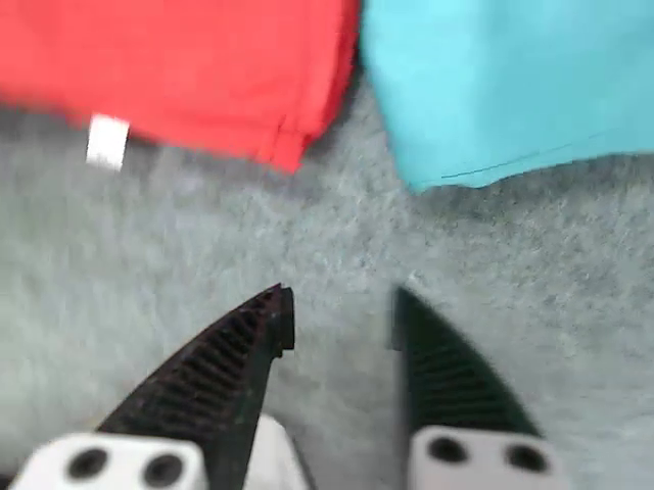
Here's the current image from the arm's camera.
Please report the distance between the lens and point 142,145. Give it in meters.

0.199

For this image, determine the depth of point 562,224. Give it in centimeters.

21.8

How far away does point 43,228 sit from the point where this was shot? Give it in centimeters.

20.4

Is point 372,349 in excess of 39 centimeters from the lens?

No.

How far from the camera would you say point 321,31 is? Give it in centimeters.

16.7

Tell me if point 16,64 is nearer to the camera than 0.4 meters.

Yes.

